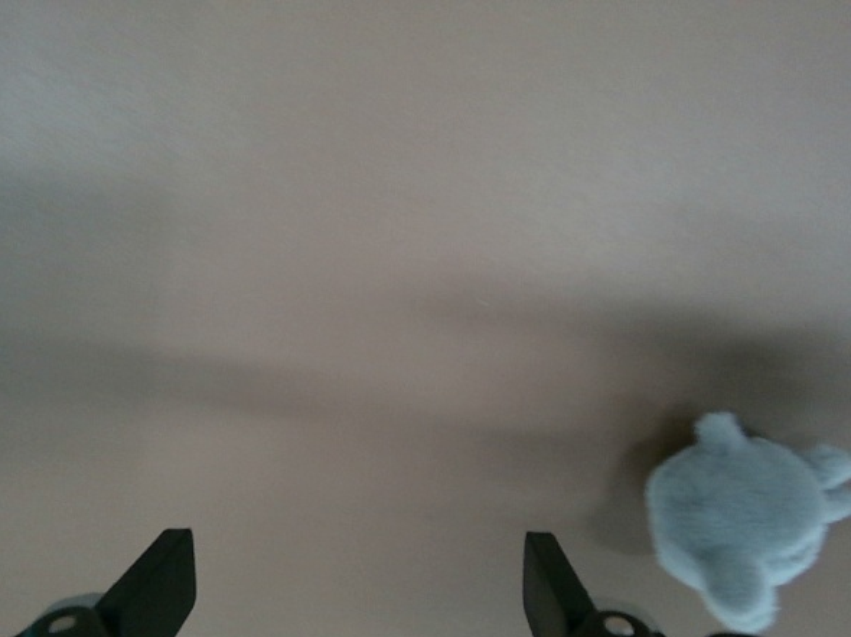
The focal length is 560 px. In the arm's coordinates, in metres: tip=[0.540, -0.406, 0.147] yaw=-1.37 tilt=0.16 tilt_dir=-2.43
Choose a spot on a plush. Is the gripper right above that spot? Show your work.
Plush: at (743, 508)
Spot straight below the gripper: (354, 403)
Gap right in the picture ≈ 0.190 m
Gap up in the picture ≈ -0.043 m
Picture right, in the arm's axes = (cos(yaw), sin(yaw)) = (cos(-1.37), sin(-1.37)) = (0.199, -0.980)
Picture up, in the arm's axes = (-sin(yaw), cos(yaw)) = (0.980, 0.199)
Move = gap right * picture right + gap up * picture up = 0.190 * (0.199, -0.980) + (-0.043) * (0.980, 0.199) = (-0.004, -0.195) m
New position = tip + move = (0.540, -0.406) + (-0.004, -0.195) = (0.536, -0.601) m
Distance to move = sqrt((-0.004)^2 + (-0.195)^2) = 0.195 m
Lined up (within 0.02 m)? 0.195 >= 0.02, so no
